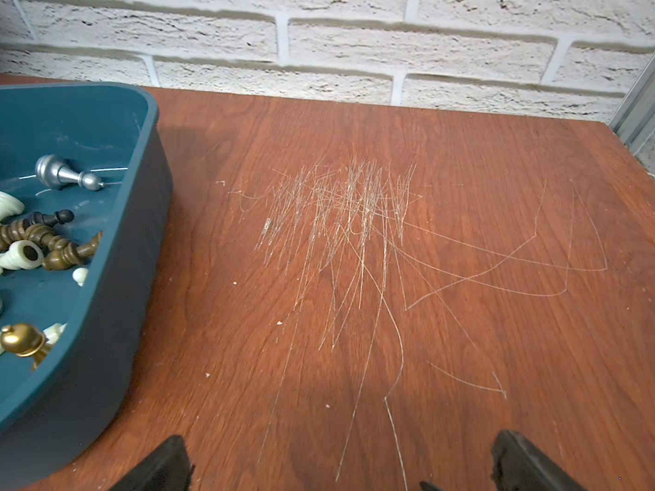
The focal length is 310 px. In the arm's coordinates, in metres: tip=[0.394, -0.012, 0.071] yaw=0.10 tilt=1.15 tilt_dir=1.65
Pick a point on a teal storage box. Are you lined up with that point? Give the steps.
Teal storage box: pixel (36, 415)
Spot straight below the gripper: (345, 484)
Gap right in the picture ≈ -0.109 m
Gap up in the picture ≈ 0.012 m
Picture right, in the arm's axes = (cos(yaw), sin(yaw)) = (cos(0.10), sin(0.10)) = (0.995, 0.100)
Picture up, in the arm's axes = (-sin(yaw), cos(yaw)) = (-0.100, 0.995)
Move = gap right × picture right + gap up × picture up = -0.109 × (0.995, 0.100) + 0.012 × (-0.100, 0.995) = (-0.110, 0.001) m
Goal = tip + move = (0.394, -0.012) + (-0.110, 0.001) = (0.284, -0.011) m
Distance to move = √((-0.110)² + 0.001²) = 0.110 m
Lined up (within 0.02 m)? 0.110 ≥ 0.02, so no
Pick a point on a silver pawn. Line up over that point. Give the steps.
Silver pawn: pixel (55, 173)
Spot straight below the gripper: (345, 484)
Gap right in the picture ≈ -0.226 m
Gap up in the picture ≈ 0.185 m
Picture right, in the arm's axes = (cos(yaw), sin(yaw)) = (cos(0.10), sin(0.10)) = (0.995, 0.100)
Picture up, in the arm's axes = (-sin(yaw), cos(yaw)) = (-0.100, 0.995)
Move = gap right × picture right + gap up × picture up = -0.226 × (0.995, 0.100) + 0.185 × (-0.100, 0.995) = (-0.243, 0.161) m
Goal = tip + move = (0.394, -0.012) + (-0.243, 0.161) = (0.151, 0.149) m
Distance to move = √((-0.243)² + 0.161²) = 0.291 m
Lined up before the move (within 0.02 m)? 0.291 ≥ 0.02, so no
